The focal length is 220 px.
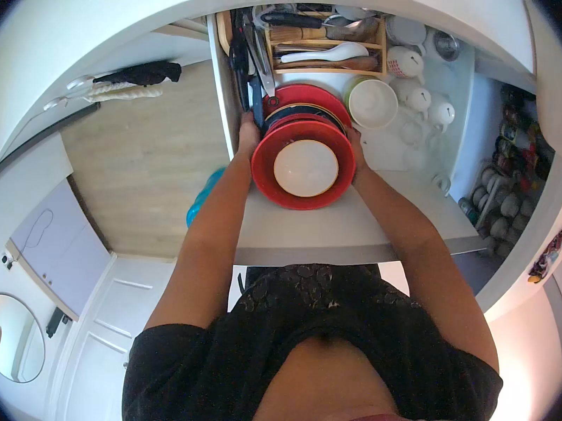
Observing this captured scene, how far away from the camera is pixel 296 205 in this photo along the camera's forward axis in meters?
0.431

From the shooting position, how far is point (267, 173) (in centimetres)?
40.6

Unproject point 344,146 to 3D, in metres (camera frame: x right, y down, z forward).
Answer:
(0.113, -0.114, 0.362)

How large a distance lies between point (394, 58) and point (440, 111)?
0.551 feet

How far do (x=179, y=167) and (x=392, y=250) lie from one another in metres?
1.160

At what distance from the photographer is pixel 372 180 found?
38.0cm

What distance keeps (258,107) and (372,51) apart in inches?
11.21

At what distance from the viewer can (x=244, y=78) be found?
1.218ft

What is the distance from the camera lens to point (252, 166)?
0.390 meters

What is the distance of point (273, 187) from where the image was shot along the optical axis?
0.423 metres

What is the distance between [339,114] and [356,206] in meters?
0.203

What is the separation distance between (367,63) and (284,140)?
269 mm

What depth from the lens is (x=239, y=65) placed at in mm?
352

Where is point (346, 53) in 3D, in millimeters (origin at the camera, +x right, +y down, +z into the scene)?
(140, -330, 351)

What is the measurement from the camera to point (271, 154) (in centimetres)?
38.5

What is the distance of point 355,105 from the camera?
488 millimetres

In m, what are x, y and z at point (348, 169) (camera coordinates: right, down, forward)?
(0.128, -0.078, 0.392)
